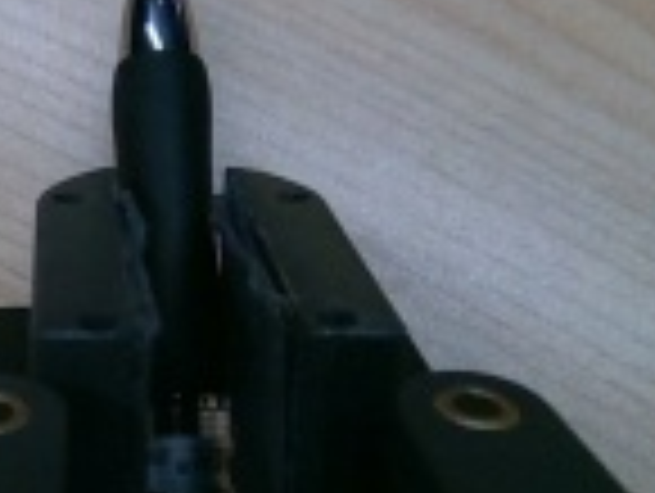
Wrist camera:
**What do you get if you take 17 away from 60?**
43

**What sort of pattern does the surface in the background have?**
Fine diagonal streaks, like wood grain

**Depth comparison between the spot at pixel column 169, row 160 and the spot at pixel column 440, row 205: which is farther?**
the spot at pixel column 440, row 205

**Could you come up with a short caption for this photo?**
A robot gripper closes in on a dark pen-like object over a pale surface.

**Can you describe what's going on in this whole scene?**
Two black gripper jaws sit on either side of a slim dark object with a shiny tip, which looks like a pen. Behind them is a pale surface with a streaky grain, and the whole picture is rather blurry.

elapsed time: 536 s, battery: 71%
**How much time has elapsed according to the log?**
536 s

